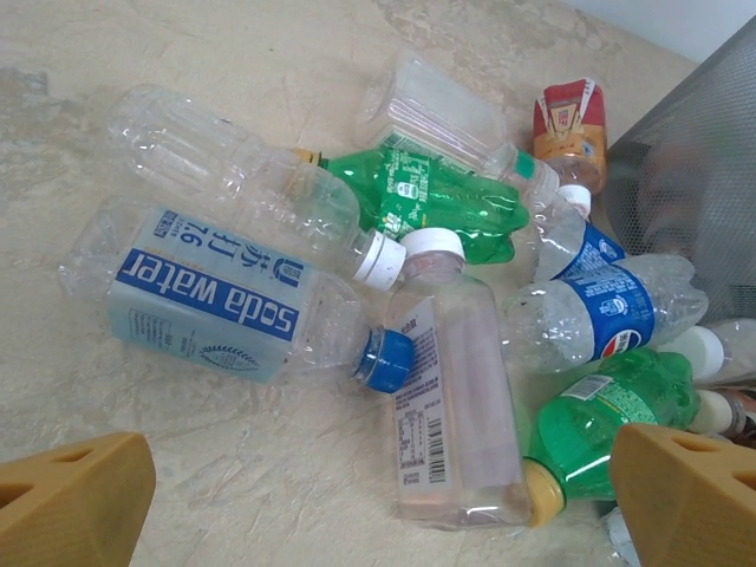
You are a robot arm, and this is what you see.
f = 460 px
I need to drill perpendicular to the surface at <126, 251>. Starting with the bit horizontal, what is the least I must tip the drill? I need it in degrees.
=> 88 deg
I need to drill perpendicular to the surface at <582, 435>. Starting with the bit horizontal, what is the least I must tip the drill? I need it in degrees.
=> 55 deg
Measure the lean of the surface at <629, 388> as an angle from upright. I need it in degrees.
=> 57 deg
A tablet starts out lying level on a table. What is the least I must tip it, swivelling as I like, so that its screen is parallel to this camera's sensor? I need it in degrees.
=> 35 deg
